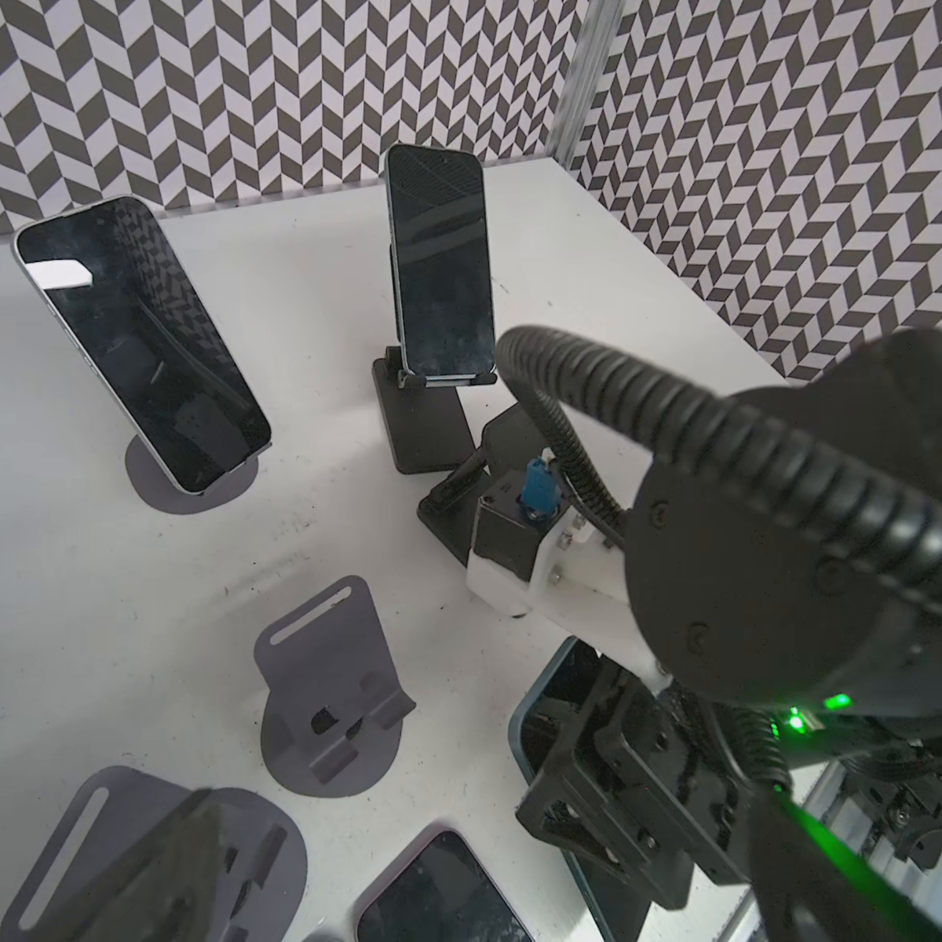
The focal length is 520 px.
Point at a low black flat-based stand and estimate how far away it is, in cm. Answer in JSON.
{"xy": [425, 420], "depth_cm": 45.9}
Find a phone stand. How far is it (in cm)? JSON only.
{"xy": [153, 492], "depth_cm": 37.3}
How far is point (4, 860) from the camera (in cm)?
25.9
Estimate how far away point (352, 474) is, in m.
0.42
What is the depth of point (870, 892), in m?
0.07
